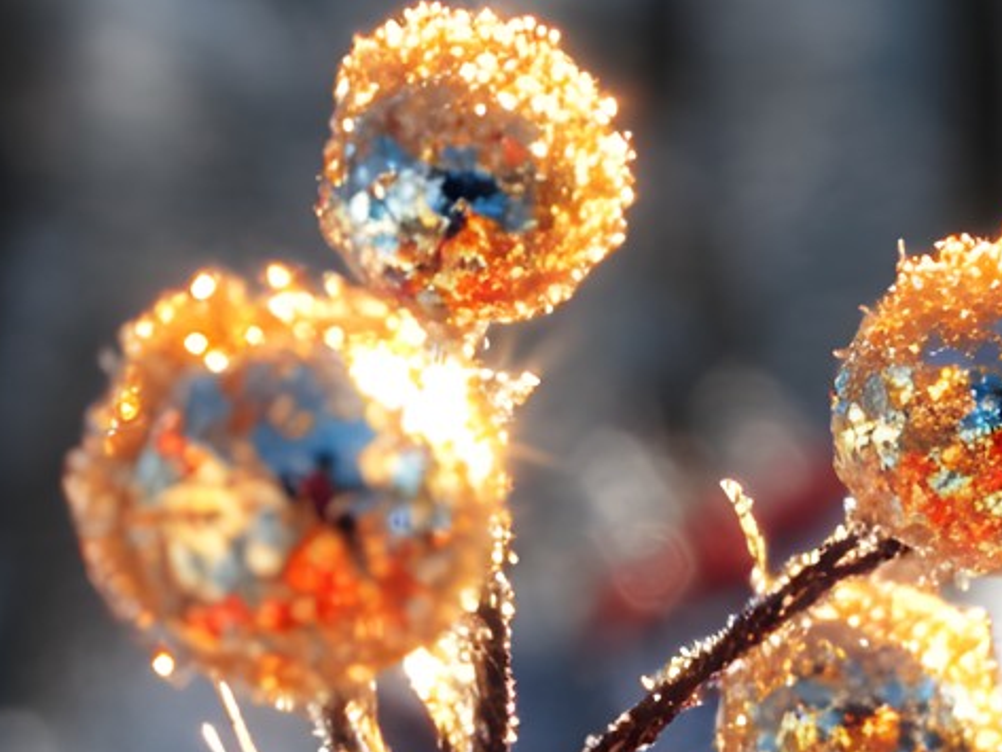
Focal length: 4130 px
<question>I'm about to grab the gold glitter berry @ (287,484). How wide is it? A rough figure will do.</question>
<answer>19 mm</answer>
<question>Okay, the gold glitter berry @ (287,484) versus the dark twig stem @ (685,691): which one's closer to the camera?</question>
<answer>the gold glitter berry</answer>
<question>Estimate the distance that separates the dark twig stem @ (685,691) and the gold glitter berry @ (287,484). A rough figure will do.</question>
<answer>41 mm</answer>
